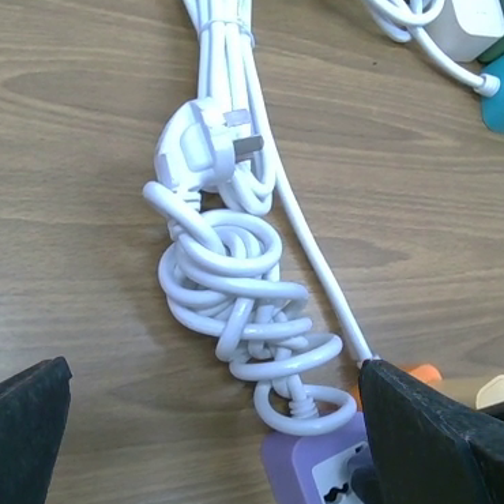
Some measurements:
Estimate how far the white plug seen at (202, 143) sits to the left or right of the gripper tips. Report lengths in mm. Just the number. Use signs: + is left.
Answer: +7
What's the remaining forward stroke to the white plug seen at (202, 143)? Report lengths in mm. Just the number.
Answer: 105
